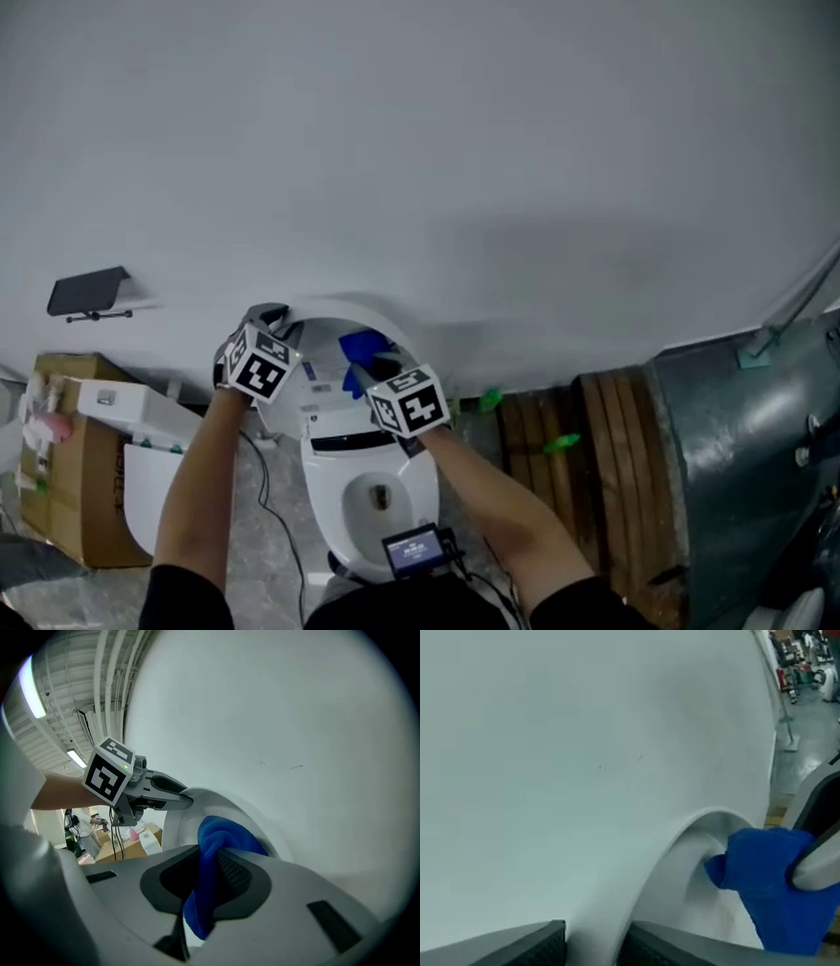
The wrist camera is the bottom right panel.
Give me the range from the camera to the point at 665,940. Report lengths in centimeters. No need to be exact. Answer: 8
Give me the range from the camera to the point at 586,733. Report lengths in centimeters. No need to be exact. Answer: 23
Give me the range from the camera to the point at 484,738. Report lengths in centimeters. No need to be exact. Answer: 15
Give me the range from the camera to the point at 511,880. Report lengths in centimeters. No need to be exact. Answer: 16
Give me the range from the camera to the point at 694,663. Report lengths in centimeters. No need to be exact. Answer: 44
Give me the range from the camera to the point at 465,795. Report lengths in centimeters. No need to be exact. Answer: 14
